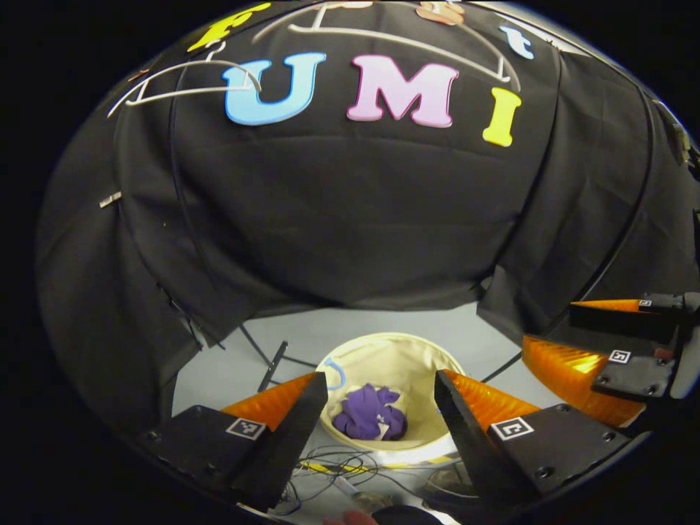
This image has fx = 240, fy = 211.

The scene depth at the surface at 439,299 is 1265 millimeters.
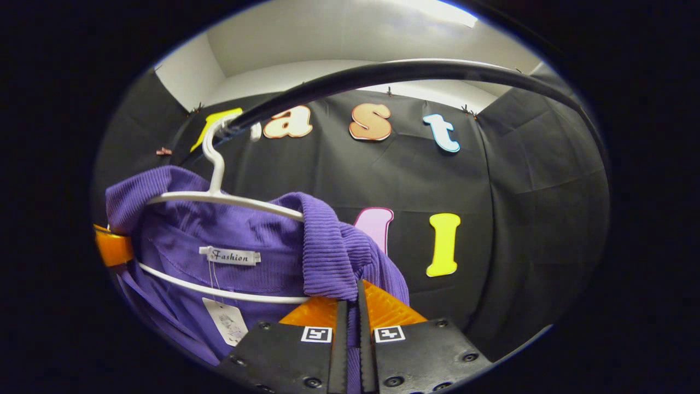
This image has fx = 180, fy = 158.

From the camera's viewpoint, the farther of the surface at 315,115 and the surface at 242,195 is the surface at 315,115.
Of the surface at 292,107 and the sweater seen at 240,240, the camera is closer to the surface at 292,107.
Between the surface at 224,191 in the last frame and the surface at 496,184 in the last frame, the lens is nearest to the surface at 224,191 in the last frame.
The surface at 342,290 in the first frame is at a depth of 1156 millimeters.
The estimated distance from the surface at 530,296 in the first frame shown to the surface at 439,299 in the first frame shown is 539 millimeters.
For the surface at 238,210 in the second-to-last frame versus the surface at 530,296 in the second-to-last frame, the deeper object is the surface at 530,296 in the second-to-last frame.
